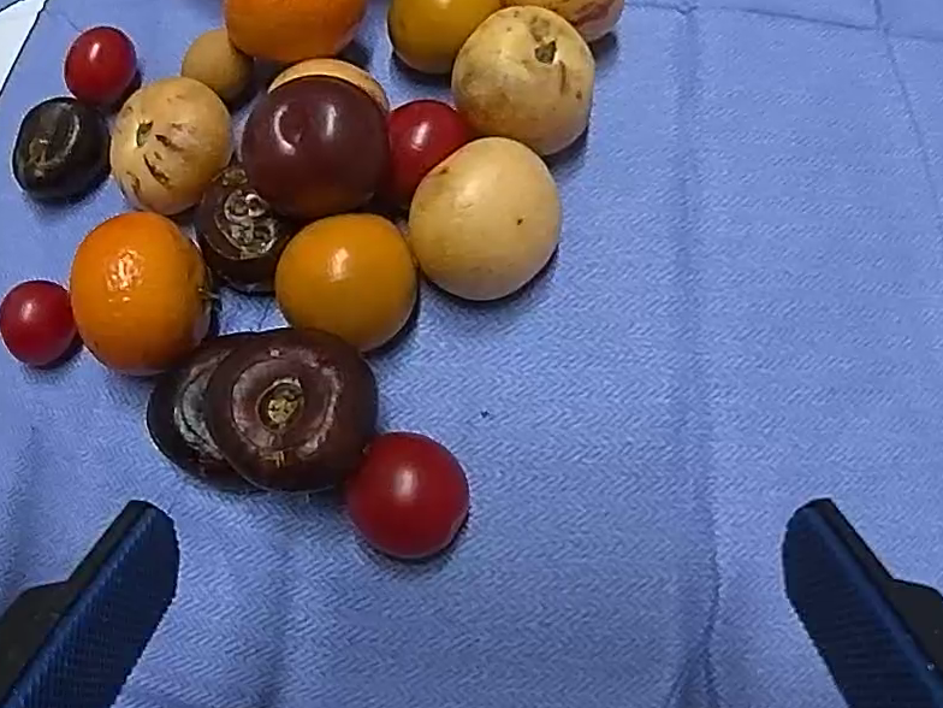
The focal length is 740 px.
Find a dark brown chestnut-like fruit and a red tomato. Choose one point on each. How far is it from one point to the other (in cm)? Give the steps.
Dark brown chestnut-like fruit: pixel (292, 399), depth: about 17.2 cm
Red tomato: pixel (405, 496), depth: about 17.3 cm
Gap in the image plane: about 3.6 cm
Depth gap = 17.3 - 17.2 = 0.1 cm
Straight-line distance = sqrt(gap in the image plane^2 + depth gap^2) = sqrt(3.6^2 + 0.1^2) = 3.6 cm
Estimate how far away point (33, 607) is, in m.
0.076
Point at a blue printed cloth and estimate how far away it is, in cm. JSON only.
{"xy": [913, 235], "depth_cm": 21.7}
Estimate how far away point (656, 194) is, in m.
0.229
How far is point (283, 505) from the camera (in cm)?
19.7
